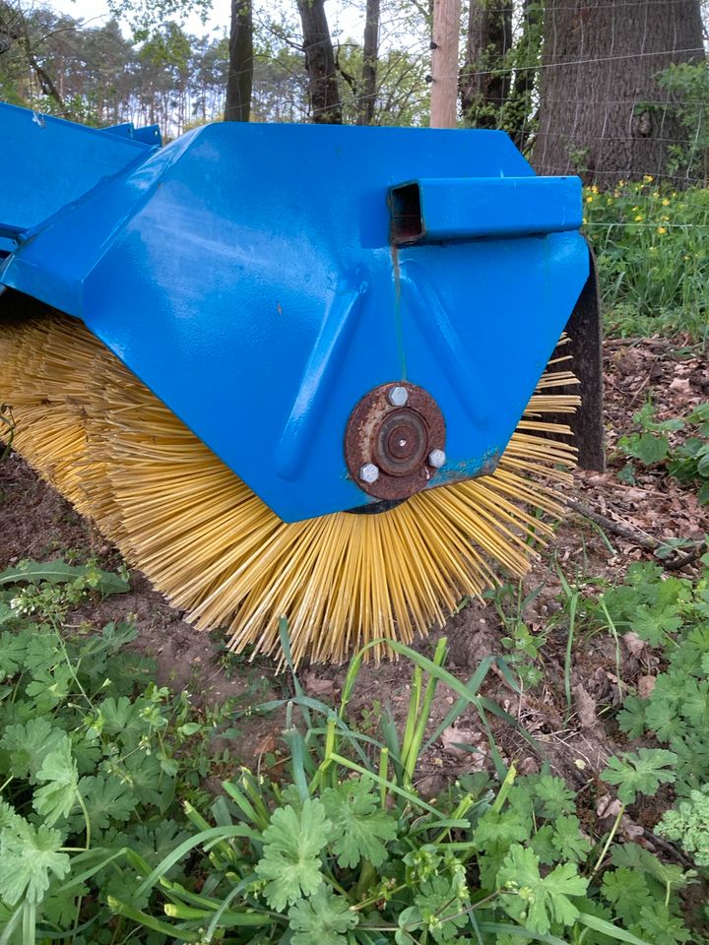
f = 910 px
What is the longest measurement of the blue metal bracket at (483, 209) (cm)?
16.3 centimetres
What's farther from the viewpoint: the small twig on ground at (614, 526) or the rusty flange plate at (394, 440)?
The small twig on ground
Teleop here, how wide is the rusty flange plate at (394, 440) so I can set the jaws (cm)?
10.2 centimetres
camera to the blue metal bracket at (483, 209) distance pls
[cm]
77.7 centimetres
